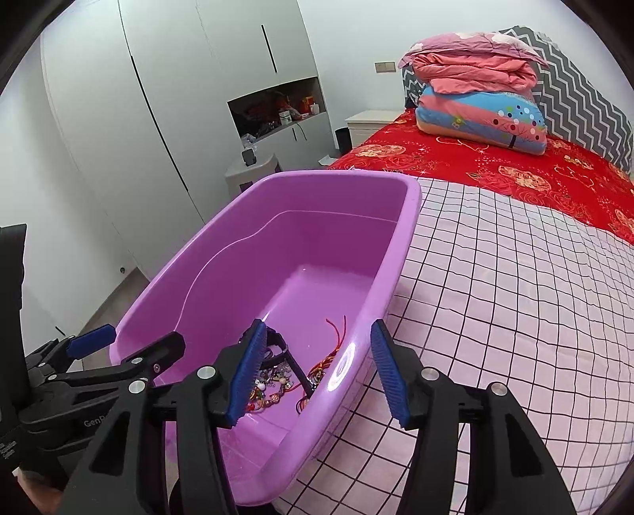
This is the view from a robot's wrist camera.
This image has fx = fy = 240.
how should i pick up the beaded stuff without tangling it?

gently, one strand at a time

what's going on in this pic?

a black gripper with blue pads is reaching toward a purple plastic tub with beaded and corded pieces in it, in a bedroom with a red-covered bed and white cabinets.

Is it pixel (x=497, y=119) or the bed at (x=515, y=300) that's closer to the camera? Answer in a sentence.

Of pixel (x=497, y=119) and the bed at (x=515, y=300), the lower depth value goes to the bed at (x=515, y=300).

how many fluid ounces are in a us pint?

there are 16 fluid ounces in a us pint.

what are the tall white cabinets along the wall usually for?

they're usually for storing clothes and other household things.

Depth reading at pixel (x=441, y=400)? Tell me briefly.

Measured from the camera, pixel (x=441, y=400) is 66 mm away.

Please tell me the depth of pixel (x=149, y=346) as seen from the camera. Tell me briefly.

The depth at pixel (x=149, y=346) is 113 mm.

